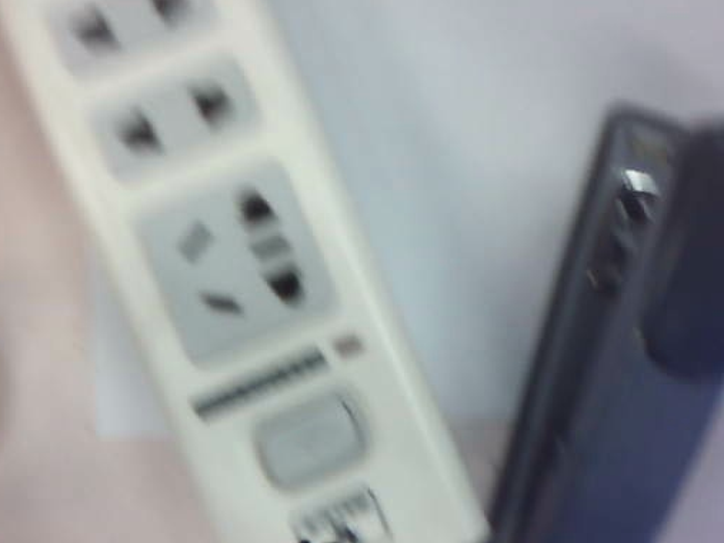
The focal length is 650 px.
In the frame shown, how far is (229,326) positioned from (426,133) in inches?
3.02

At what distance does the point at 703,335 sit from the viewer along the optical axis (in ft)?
0.40

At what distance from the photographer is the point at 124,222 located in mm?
140

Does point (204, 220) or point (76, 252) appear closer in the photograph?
point (204, 220)

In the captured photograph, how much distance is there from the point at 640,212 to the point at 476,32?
0.213 feet

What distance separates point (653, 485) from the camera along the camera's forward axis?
128 millimetres

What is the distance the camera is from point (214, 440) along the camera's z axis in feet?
0.45

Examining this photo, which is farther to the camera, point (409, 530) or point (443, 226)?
point (443, 226)

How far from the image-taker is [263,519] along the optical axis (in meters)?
0.13

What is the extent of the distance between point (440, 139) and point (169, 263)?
0.261 feet

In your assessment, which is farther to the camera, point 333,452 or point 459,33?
point 459,33

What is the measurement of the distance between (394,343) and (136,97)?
0.249ft

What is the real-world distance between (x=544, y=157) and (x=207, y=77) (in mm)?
89

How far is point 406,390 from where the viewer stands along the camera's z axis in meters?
0.14

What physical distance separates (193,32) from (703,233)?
0.362 feet

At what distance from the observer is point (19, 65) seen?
145mm

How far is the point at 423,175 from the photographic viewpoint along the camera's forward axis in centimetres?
17.5

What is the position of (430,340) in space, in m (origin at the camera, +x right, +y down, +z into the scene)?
(0.018, 0.019, 0.172)

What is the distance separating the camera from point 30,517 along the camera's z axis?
0.17 metres

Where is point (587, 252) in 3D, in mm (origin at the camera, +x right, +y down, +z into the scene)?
(57, -5, 163)

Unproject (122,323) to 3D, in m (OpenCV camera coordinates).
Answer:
(-0.063, 0.014, 0.174)
